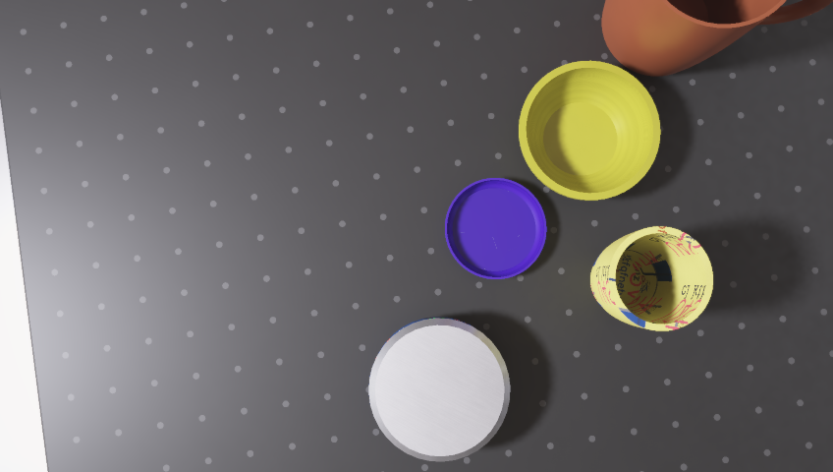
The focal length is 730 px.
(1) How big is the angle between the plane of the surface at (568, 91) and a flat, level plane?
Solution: 48°
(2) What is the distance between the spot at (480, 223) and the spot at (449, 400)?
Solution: 12 cm
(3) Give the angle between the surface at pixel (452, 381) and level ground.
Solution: 0°
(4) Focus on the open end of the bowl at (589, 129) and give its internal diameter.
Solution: 8 cm
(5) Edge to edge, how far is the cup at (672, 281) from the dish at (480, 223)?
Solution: 3 cm
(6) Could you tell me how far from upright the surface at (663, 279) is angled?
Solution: 10°
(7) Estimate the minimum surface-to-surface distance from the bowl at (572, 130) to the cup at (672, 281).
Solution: 3 cm
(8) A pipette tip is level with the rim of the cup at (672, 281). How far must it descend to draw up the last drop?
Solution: 8 cm
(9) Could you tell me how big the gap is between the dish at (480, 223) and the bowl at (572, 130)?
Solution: 1 cm
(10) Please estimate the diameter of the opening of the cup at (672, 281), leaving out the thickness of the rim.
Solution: 5 cm
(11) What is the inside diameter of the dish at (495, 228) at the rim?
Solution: 6 cm
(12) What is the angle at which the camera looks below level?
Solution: 86°
